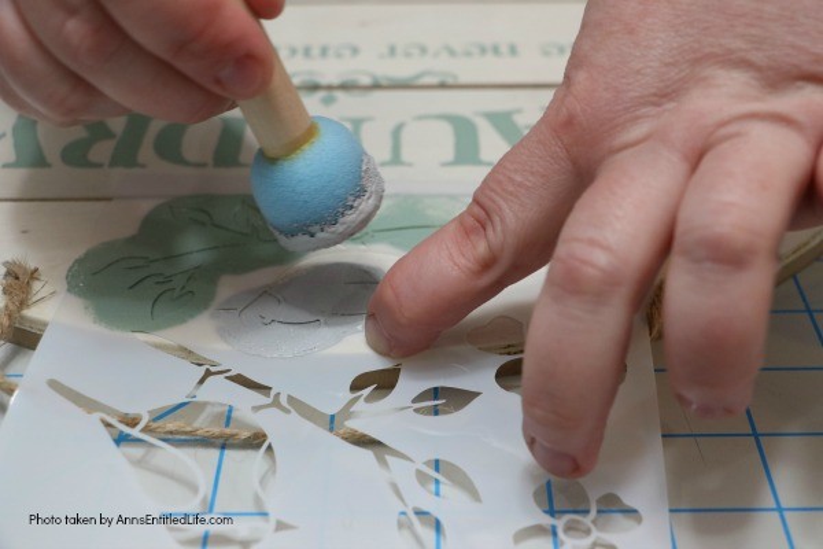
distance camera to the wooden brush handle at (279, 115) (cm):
34
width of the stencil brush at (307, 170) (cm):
3
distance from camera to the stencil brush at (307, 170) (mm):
341
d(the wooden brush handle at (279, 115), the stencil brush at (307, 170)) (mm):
16
